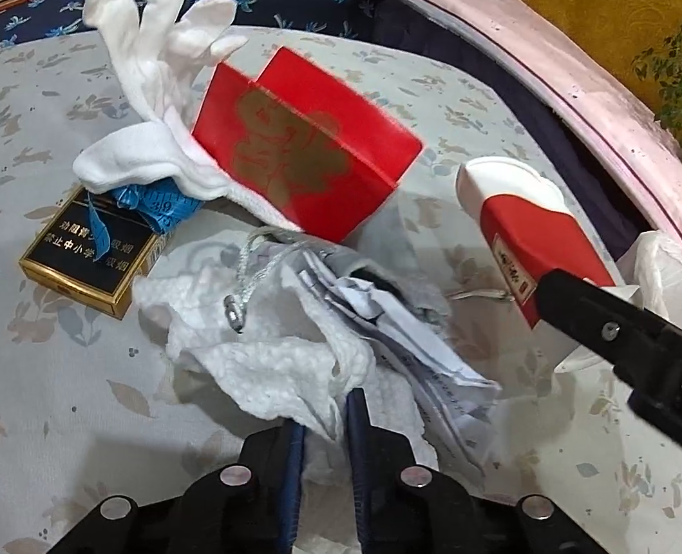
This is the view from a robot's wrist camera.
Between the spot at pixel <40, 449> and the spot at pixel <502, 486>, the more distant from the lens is the spot at pixel <502, 486>.
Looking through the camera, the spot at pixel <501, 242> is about 141 millimeters away.
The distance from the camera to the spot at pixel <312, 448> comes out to 100 millimeters.
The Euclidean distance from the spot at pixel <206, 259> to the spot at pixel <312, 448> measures 102 millimeters.
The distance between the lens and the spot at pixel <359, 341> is 115 millimeters.
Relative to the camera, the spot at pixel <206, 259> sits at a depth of 170 millimeters.
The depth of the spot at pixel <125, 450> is 116 millimeters.
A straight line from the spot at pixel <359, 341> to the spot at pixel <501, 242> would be 69 millimeters long.
